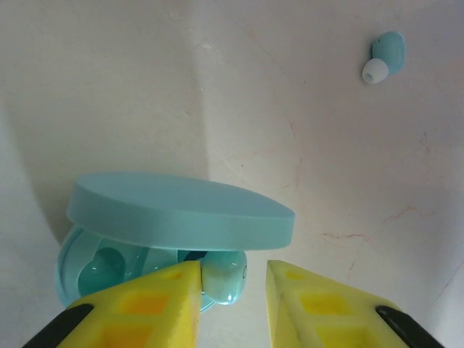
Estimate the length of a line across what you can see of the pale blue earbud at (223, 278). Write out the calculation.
Physical span ≈ 1.3 cm
Edge pixels: (202, 278), (245, 278)
Span in the image = 245 - 202 = 43 px
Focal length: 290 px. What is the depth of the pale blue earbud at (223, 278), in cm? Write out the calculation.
Distance = focal length × physical span / span in the image = 290 × 1.3 / 43 = 8.8 cm
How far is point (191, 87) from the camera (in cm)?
10.6
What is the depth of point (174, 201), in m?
0.063
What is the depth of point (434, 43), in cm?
18.4
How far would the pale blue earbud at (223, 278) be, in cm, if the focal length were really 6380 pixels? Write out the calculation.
Distance = focal length × physical span / span in the image = 6380 × 1.3 / 43 = 192.9 cm
